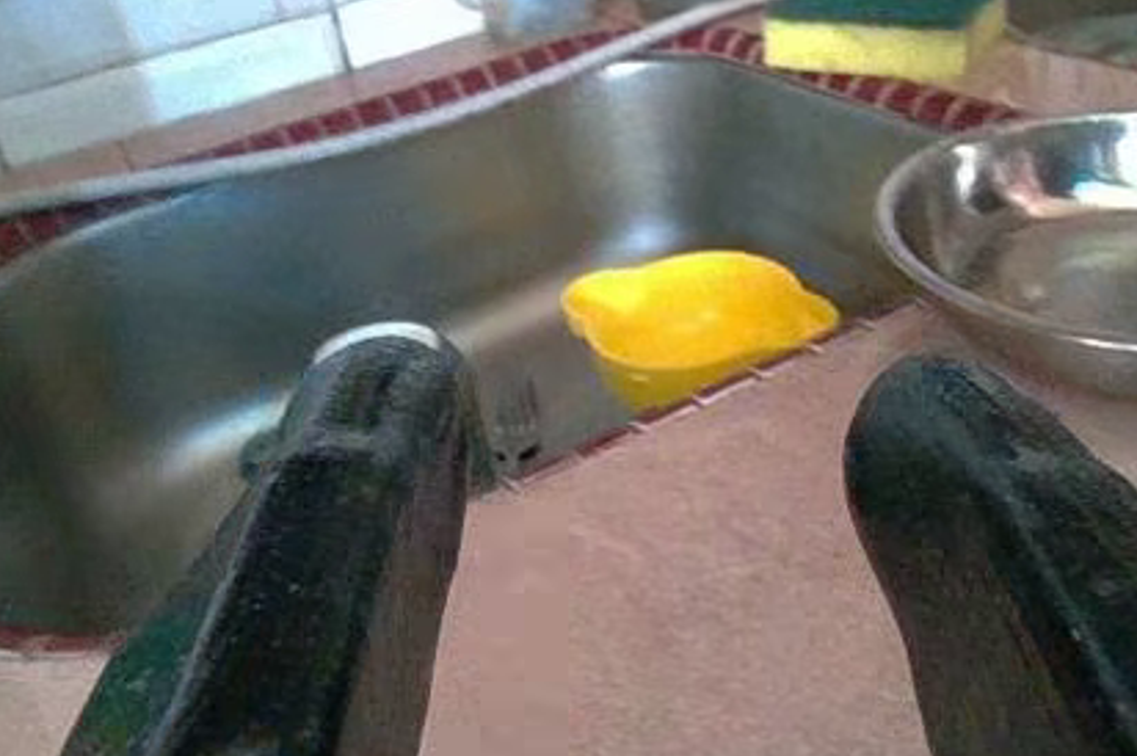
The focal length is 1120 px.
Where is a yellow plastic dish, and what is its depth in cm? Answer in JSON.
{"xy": [669, 326], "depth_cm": 54.9}
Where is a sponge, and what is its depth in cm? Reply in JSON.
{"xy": [914, 26], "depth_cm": 49.3}
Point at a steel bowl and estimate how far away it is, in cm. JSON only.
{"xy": [1130, 252], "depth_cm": 34.1}
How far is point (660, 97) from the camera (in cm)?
61.5
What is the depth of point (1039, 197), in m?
0.359
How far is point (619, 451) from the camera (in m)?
0.291
